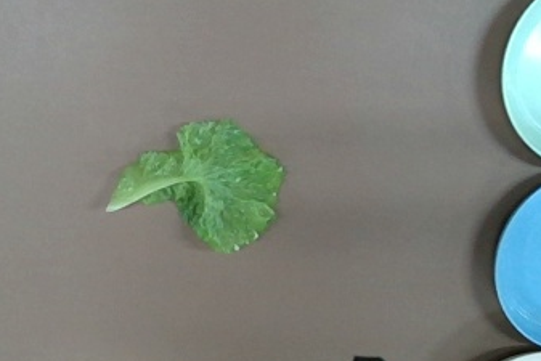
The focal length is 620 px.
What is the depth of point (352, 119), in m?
0.630
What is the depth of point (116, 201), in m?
0.613
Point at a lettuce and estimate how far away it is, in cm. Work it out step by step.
Location: (206, 183)
Endpoints: (141, 155), (275, 206)
Size in the image = √((275 - 141)² + (206 - 155)²) = 143 px
Actual size ≈ 14.2 cm
Depth = focal length · actual size / size in the image = 620 · 14.2 / 143 = 61.6 cm
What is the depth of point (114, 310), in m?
0.643
